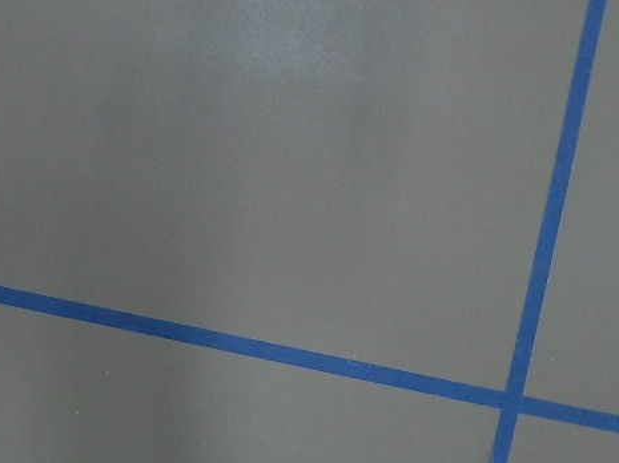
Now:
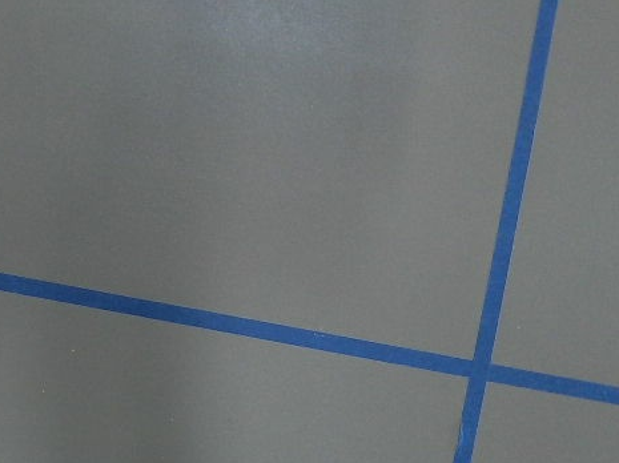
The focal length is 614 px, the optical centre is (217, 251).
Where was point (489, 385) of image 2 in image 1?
[520, 417]
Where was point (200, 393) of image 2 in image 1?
[229, 417]
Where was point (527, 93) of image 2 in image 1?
[565, 124]
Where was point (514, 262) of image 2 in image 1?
[548, 294]
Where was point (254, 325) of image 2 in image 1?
[285, 350]
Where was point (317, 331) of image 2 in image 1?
[348, 359]
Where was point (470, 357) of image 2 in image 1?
[502, 388]
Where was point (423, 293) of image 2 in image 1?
[456, 322]
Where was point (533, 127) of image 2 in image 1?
[570, 158]
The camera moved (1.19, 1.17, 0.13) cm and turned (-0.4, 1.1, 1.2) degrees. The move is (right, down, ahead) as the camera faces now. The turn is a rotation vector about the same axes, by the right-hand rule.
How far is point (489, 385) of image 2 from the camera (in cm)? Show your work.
In image 1: (520, 417)
Lens distortion: small
With the camera's turn undone = (520, 417) rotated by (0.4, -1.1, -1.2) degrees = (508, 405)
Shift in y = 405 − 385 = 20 px
Pixels from centre = 405 − 251 = 154 px
Depth = (focal length × move down − pixels from centre × move ahead) / shift = (614 × 1.17 − 154 × 0.13) / 20 = (718.38 − 20.02) / 20 = 698.36 / 20 = 34.9 cm
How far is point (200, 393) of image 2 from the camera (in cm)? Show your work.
In image 1: (229, 417)
Lens distortion: small
With the camera's turn undone = (229, 417) rotated by (0.4, -1.1, -1.2) degrees = (221, 412)
Shift in x = 221 − 200 = 21 px
Pixels from centre = 221 − 217 = 4 px
Depth = (focal length × move right − pixels from centre × move ahead) / shift = (614 × 1.19 − 4 × 0.13) / 21 = (730.66 − 0.52) / 21 = 730.14 / 21 = 34.8 cm
